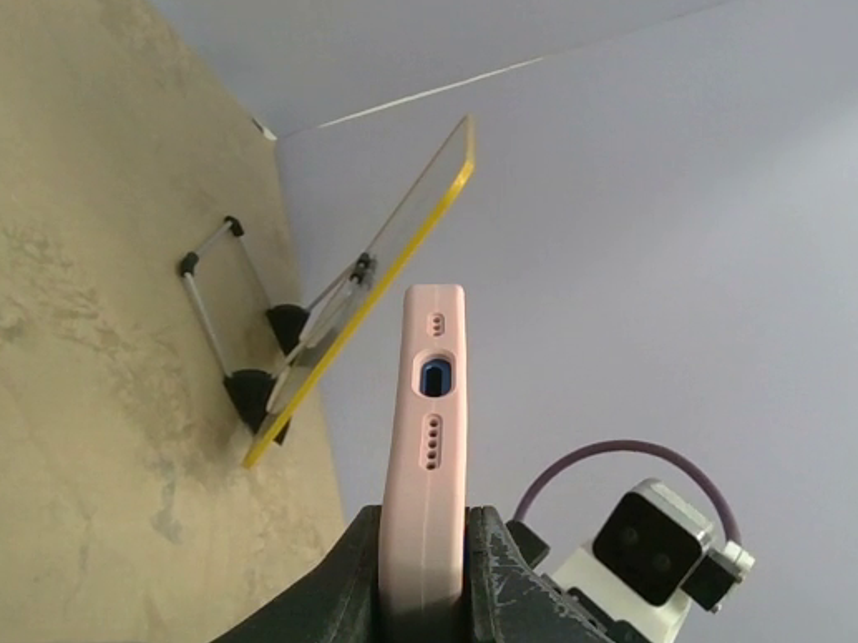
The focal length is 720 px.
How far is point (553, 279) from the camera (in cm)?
83.9
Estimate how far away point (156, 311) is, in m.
0.506
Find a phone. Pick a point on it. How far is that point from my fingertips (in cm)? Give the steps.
Where the fingertips would meet: at (436, 518), depth ≈ 14.8 cm
Phone: at (425, 481), depth ≈ 10.8 cm
Forward = object depth - fingertip depth = 10.8 - 14.8 = -4.0 cm
Right of the fingertips ≈ 0.1 cm
Down from the fingertips ≈ -1.2 cm
Distance = √(forward² + right² + down²) = √((-4.0)² + 0.1² + (-1.2)²) = 4.2 cm
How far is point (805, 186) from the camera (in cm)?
80.6
